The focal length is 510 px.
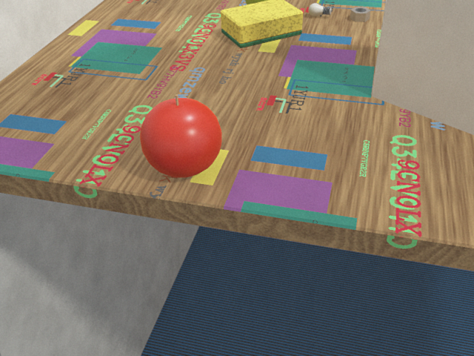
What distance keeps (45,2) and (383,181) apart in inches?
21.28

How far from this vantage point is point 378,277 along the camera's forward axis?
148.3cm

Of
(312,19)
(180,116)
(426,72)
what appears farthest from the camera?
(312,19)

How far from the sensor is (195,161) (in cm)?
46.0

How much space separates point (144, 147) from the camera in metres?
0.467

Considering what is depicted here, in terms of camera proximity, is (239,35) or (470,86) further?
(239,35)

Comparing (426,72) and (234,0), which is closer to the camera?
(426,72)

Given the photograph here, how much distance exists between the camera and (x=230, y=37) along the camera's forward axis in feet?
2.419

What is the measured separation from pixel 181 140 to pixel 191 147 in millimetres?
11

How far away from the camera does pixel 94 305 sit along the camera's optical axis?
3.322 feet

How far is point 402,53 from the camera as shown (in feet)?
1.811

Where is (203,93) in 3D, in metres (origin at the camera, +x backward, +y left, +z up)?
(-0.622, 0.041, 0.102)

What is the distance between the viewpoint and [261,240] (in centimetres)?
160.9

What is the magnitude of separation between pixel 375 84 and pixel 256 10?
237 millimetres

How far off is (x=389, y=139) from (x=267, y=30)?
275mm

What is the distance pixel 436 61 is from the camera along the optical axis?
529 mm

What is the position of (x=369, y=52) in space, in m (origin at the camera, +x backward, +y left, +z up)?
(-0.699, -0.180, 0.171)
